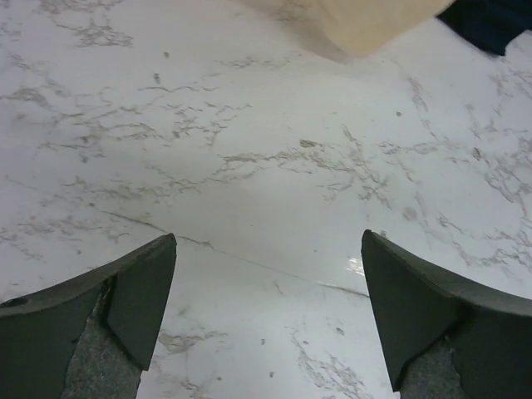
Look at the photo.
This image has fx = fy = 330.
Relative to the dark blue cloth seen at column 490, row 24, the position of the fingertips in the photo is lower.
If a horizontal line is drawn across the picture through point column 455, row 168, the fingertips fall below it.
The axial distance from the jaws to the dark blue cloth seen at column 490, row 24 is 27 centimeters.
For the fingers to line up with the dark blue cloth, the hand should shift 23 centimeters to the right.
